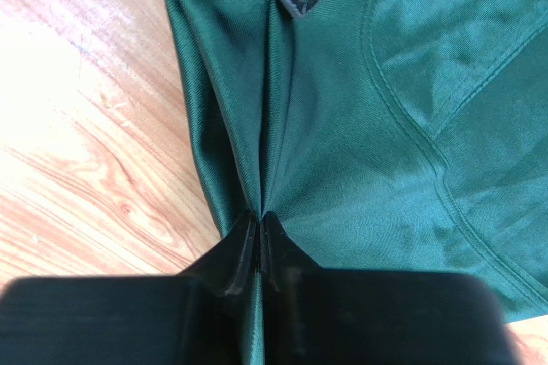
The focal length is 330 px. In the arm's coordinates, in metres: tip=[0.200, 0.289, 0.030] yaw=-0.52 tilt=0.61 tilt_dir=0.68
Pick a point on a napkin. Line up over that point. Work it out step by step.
Napkin: pixel (394, 175)
Going straight down, the gripper lands at: (248, 206)
Error right in the image ≈ 0.079 m
Error up in the image ≈ 0.011 m
Image right, in the arm's axes = (cos(yaw), sin(yaw)) = (cos(-0.52), sin(-0.52)) = (0.868, -0.497)
Image up, in the arm's axes = (-sin(yaw), cos(yaw)) = (0.497, 0.868)
Move = error right × image right + error up × image up = 0.079 × (0.868, -0.497) + 0.011 × (0.497, 0.868) = (0.074, -0.030) m
New position = tip + move = (0.200, 0.289) + (0.074, -0.030) = (0.274, 0.259) m
Length of the move = √(0.074² + (-0.030)²) = 0.080 m
Lined up before moving (within 0.02 m)? 0.080 ≥ 0.02, so no
